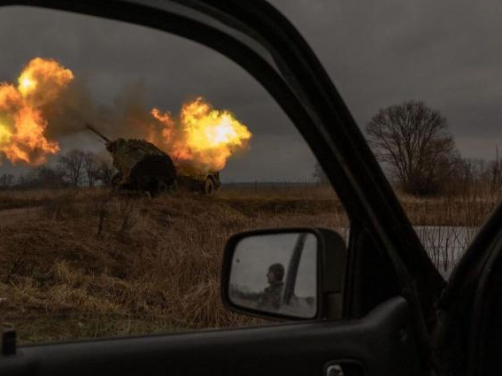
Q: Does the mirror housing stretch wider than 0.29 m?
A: No
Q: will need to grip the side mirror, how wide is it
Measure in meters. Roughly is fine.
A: I'd say 0.2 m.
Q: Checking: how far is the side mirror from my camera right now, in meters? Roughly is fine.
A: 1.9 m or so.
